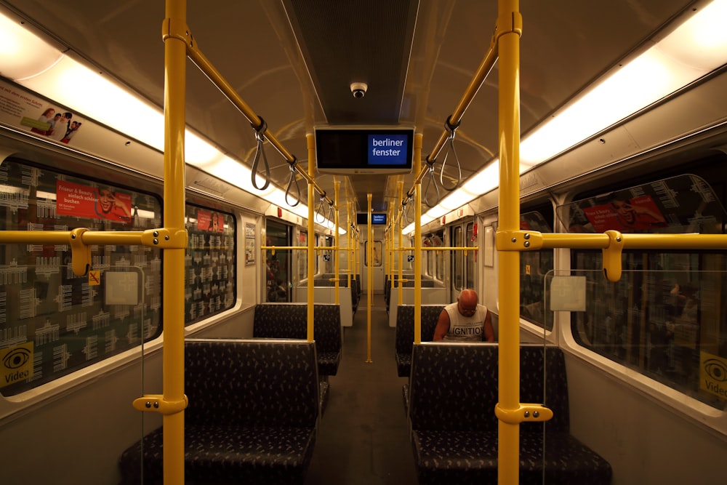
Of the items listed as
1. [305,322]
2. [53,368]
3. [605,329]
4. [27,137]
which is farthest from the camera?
[305,322]

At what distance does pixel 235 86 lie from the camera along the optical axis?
2.10m

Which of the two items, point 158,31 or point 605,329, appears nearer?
point 158,31

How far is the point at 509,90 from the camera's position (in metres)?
0.90

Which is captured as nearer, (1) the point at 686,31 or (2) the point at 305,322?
(1) the point at 686,31

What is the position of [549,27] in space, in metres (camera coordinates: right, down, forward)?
(0.84, -0.97, 1.47)

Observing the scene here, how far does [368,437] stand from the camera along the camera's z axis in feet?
9.99

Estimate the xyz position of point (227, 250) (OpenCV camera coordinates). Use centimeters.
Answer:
(-181, 11, 434)

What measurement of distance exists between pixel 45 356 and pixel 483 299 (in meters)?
4.55

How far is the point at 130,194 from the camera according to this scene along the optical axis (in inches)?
102

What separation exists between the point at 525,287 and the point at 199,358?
339 centimetres

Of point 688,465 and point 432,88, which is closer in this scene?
point 688,465

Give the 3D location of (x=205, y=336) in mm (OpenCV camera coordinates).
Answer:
(-1699, 1008, 3490)

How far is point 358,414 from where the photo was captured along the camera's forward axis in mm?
3461

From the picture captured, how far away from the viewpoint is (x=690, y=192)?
172cm

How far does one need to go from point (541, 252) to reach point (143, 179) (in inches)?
143

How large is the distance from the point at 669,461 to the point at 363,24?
97.1 inches

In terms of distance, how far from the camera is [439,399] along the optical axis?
7.68 feet

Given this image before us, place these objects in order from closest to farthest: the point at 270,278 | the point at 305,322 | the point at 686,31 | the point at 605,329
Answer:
1. the point at 686,31
2. the point at 605,329
3. the point at 305,322
4. the point at 270,278

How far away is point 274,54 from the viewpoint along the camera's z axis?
73.0 inches

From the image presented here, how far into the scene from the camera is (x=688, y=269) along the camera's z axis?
1.81 metres

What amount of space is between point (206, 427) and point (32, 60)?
2.35 meters

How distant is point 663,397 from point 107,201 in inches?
139
